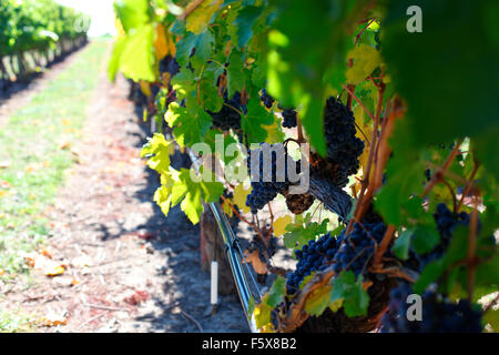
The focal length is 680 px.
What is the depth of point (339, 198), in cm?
185.2
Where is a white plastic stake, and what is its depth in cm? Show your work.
Location: (214, 282)
Opposite edges: (214, 260), (214, 304)
Apparent span = 304 - 260 = 44 px
Real span ~ 21.8 cm
Depth = focal length * real span / apparent span = 680 * 21.8 / 44 = 336.9 cm
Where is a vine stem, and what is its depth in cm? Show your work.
Location: (472, 247)
Opposite edges: (470, 301), (475, 194)
Apparent span = sqrt((475 - 470)**2 + (301 - 194)**2) = 107 px
Real span ~ 17.7 cm
Depth = focal length * real span / apparent span = 680 * 17.7 / 107 = 112.5 cm
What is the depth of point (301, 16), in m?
0.987
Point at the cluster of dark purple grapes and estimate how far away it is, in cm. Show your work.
Location: (430, 314)
Opposite edges: (387, 312), (480, 318)
Apparent span = sqrt((480 - 387)**2 + (318 - 312)**2) = 93 px
Real span ~ 17.3 cm
Depth = focal length * real span / apparent span = 680 * 17.3 / 93 = 126.5 cm
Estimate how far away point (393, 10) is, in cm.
99.9
